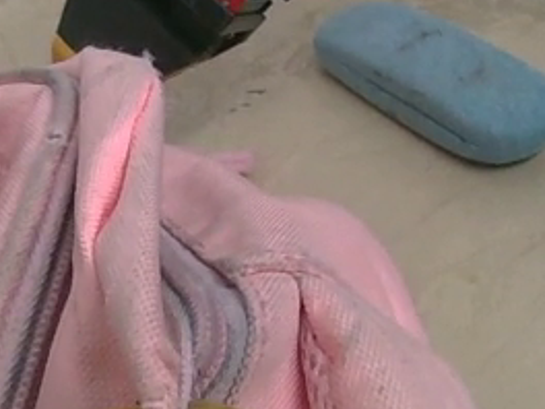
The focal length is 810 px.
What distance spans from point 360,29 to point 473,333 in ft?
0.685

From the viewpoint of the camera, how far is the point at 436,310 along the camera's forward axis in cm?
34.2

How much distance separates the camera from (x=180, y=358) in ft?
0.279

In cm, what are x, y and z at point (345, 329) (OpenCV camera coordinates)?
(0.9, 1.6, 10.6)

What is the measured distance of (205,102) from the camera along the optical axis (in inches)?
18.66

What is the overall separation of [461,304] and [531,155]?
10.6cm

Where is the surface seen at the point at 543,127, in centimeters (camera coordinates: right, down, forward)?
(12.8, -3.8, 40.5)

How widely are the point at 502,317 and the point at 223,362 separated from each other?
261mm

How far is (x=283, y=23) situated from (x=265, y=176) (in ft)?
0.584

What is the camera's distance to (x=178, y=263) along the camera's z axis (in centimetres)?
10.3

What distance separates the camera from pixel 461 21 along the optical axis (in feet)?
1.808

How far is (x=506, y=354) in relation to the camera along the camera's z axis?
0.325 metres

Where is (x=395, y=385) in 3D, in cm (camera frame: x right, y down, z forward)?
(1.5, 2.2, 10.3)

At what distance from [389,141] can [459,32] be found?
3.01 inches

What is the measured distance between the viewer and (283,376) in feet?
0.347

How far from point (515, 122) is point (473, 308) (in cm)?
10.5

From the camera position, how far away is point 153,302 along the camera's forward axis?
8.6cm

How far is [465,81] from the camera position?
0.421 metres

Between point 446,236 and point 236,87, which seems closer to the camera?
point 446,236
